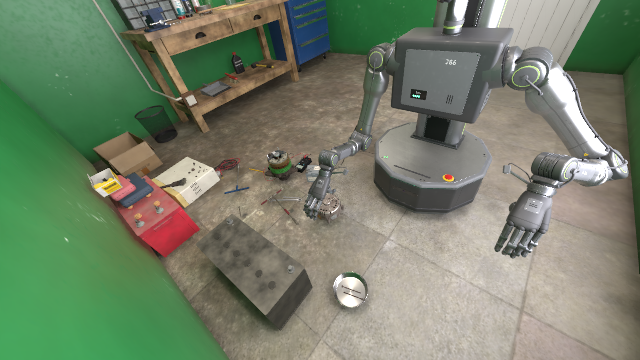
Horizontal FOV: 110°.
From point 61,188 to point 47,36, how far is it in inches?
70.90

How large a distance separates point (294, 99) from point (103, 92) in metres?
1.752

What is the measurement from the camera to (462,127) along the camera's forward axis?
1151 millimetres

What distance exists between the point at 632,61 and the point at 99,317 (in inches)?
141.98

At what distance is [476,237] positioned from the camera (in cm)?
111.4

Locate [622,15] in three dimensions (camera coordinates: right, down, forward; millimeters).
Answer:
(2409, -1310, 1812)

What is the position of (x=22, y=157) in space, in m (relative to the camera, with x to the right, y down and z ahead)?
(-0.979, -0.074, 0.749)

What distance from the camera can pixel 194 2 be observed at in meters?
2.240

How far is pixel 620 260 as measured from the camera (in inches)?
37.56

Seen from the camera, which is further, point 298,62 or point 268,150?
point 298,62

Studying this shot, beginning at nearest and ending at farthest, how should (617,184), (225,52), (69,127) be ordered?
(617,184)
(69,127)
(225,52)

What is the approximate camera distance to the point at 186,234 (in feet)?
4.392

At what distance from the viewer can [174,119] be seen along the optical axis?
101.13 inches

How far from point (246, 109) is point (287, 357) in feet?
7.756

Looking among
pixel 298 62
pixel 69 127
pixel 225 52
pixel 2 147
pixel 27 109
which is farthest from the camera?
pixel 298 62

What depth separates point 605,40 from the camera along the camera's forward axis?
1.936m

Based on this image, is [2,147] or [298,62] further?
[298,62]

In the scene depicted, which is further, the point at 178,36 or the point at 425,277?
the point at 178,36

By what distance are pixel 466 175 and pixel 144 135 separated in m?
2.909

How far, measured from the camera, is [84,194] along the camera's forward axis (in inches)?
40.93

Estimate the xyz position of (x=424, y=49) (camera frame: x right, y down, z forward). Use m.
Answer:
(0.391, -0.488, 0.852)

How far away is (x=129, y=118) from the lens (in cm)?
226.1

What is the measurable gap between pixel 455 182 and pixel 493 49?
0.540 meters
